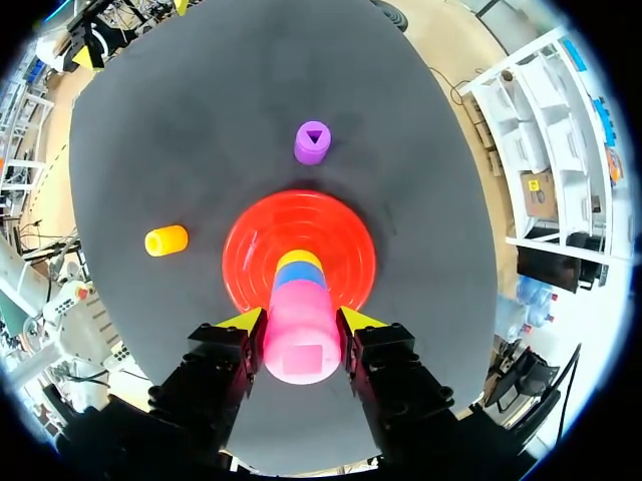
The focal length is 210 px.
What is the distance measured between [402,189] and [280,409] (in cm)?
37.7

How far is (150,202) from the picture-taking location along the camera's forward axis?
222 mm

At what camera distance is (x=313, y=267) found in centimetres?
15.7

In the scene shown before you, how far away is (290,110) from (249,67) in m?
0.10

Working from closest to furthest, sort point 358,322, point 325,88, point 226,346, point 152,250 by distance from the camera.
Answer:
1. point 226,346
2. point 358,322
3. point 152,250
4. point 325,88

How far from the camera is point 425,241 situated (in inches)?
9.46

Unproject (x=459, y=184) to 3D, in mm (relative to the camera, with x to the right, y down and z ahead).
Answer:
(209, -68, 234)

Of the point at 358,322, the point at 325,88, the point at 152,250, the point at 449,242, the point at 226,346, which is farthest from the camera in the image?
the point at 449,242

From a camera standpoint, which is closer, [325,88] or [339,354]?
[339,354]

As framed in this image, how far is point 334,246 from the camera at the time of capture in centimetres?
21.4

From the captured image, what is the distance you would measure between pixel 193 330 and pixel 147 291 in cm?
8.8

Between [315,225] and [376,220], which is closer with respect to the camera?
[315,225]

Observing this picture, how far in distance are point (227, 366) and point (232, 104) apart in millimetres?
268

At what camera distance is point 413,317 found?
0.25m

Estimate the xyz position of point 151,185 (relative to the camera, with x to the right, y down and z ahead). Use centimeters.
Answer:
(-20.9, -6.4, 22.0)

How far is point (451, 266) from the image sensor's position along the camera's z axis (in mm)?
245

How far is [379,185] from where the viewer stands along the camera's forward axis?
0.761ft

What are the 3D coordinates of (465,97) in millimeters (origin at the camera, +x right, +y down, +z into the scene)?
(1002, -874, 857)

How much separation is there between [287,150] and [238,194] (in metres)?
0.07

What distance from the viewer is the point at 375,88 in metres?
0.22

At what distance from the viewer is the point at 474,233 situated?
24.2 centimetres

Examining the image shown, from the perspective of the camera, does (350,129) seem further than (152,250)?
Yes

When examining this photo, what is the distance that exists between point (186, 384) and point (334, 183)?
222mm
